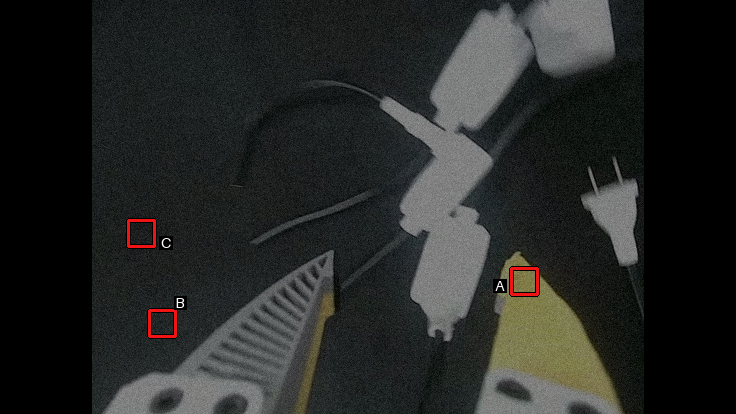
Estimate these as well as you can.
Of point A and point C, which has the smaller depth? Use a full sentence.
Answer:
Between point A and point C, the one more in the foreground is point A.
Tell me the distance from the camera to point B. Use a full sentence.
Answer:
Point B is at a depth of 248mm.
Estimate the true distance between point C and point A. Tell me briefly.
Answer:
Straight-line distance, point C to point A: 226mm.
